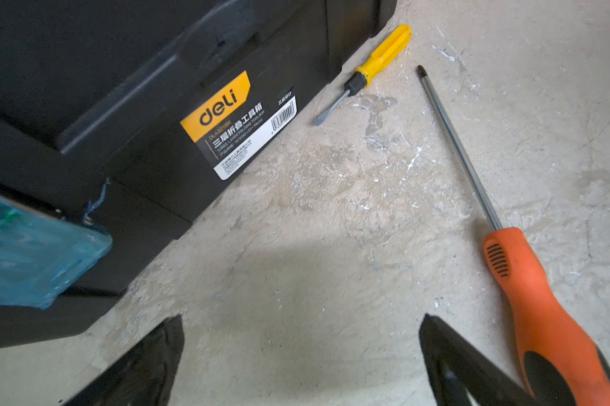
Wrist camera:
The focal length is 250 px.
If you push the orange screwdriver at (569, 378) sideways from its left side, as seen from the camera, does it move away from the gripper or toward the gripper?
Away from the gripper
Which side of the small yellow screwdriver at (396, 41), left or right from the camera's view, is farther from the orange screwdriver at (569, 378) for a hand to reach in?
Left
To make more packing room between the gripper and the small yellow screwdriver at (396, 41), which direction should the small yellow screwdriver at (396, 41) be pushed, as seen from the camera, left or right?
Right
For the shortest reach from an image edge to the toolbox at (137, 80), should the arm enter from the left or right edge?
Left
